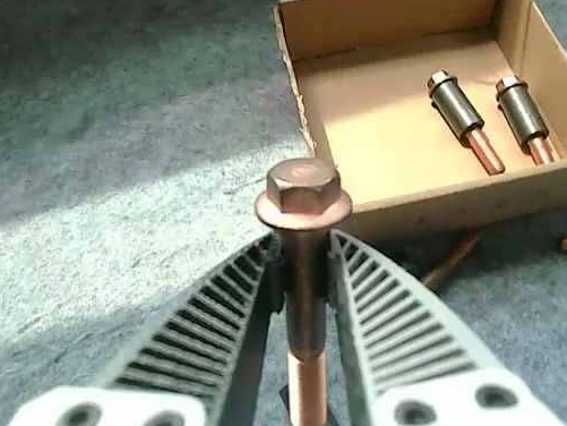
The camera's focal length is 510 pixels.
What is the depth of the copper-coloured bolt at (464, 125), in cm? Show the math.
Real size: about 1.8 cm
Edge pixels: (454, 132), (479, 115)
Size in pixels = sqrt((479 - 454)^2 + (132 - 115)^2) = 30 px
Distance = focal length * real size / size in pixels = 510 * 1.8 / 30 = 30.6 cm
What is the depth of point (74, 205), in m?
0.312
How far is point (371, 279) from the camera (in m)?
0.109
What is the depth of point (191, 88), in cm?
35.7
